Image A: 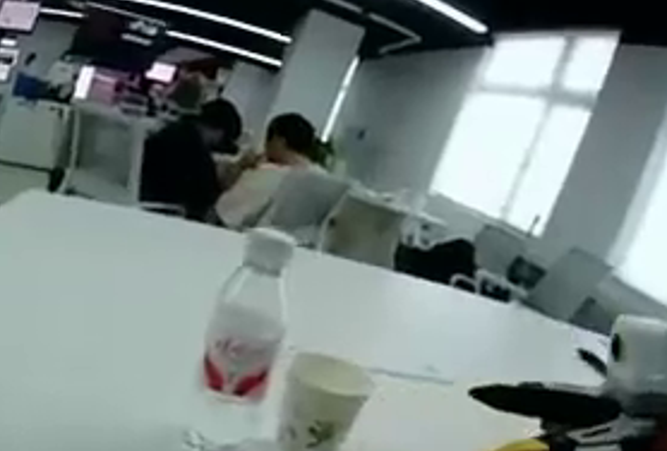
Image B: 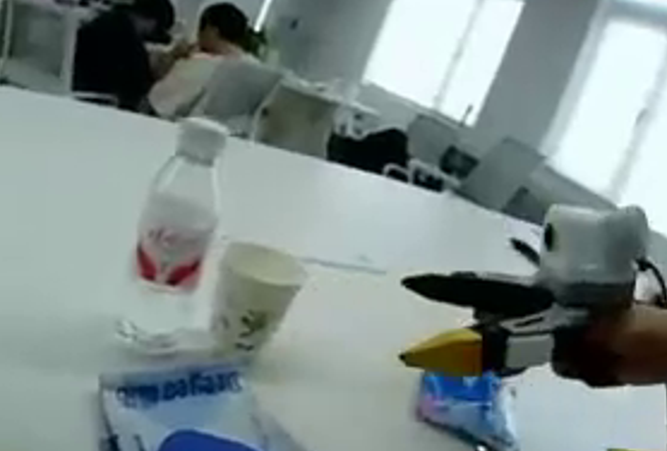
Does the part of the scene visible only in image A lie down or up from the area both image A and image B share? up
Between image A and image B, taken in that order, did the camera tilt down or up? down
